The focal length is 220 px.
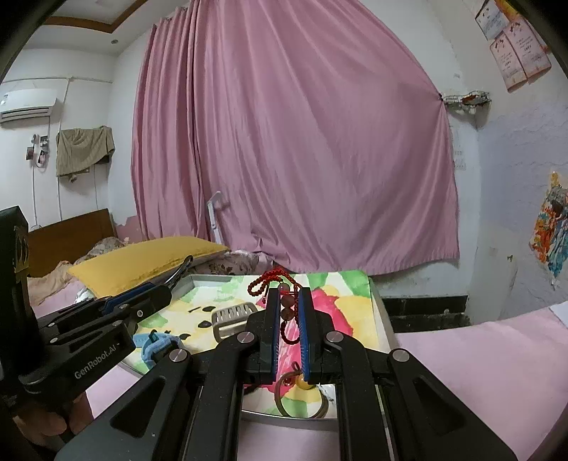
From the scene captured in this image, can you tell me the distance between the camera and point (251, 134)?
1.233 m

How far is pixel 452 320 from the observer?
1120 millimetres

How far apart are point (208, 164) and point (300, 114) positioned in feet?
2.386

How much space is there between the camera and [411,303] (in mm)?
1240

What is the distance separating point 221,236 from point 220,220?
0.372 feet

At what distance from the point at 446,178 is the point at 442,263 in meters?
0.519

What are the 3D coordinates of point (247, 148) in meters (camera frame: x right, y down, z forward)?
(-0.239, -0.566, 1.262)

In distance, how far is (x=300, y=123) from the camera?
110.3cm

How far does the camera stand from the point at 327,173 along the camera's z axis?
3.763 feet

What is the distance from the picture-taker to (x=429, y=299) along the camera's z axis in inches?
46.88

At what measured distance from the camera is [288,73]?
3.326ft

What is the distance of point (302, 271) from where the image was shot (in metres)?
1.353

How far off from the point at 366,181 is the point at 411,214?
0.324 meters

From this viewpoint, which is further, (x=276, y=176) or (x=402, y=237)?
(x=276, y=176)

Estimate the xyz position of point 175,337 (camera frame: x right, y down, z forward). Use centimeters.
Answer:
(-12.6, 11.3, 21.0)

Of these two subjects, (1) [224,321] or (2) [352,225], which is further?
(2) [352,225]

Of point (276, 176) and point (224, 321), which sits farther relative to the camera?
point (276, 176)
